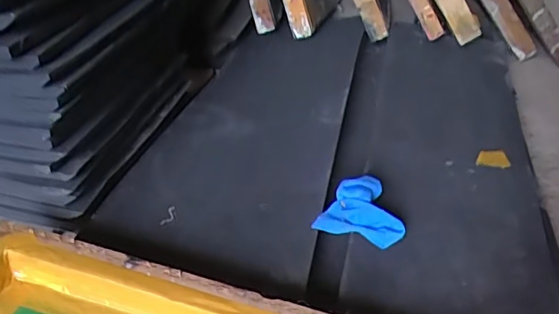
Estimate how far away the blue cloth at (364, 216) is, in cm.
55.9
